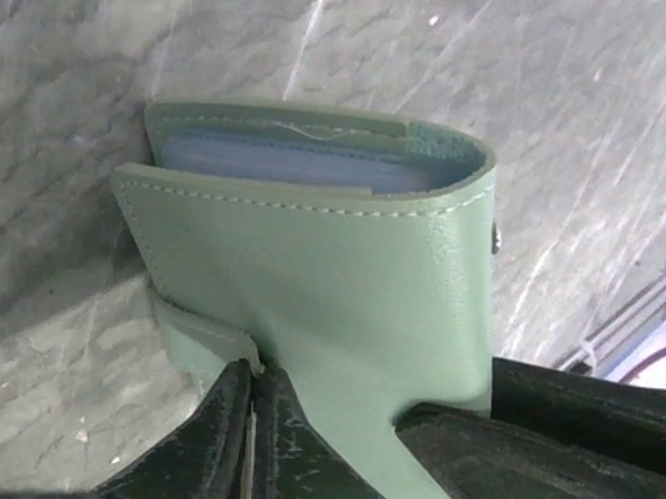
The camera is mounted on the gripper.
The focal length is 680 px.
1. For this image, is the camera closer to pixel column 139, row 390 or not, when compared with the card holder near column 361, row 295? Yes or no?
No
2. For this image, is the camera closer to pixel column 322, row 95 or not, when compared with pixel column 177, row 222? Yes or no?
No
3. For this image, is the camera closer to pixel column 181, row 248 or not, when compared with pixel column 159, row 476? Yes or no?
No
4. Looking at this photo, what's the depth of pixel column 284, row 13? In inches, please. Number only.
6.4
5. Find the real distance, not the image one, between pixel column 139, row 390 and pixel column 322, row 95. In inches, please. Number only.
3.7
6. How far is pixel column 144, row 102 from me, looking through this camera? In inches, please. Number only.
5.7
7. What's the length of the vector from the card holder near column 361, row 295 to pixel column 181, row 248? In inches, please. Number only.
1.6
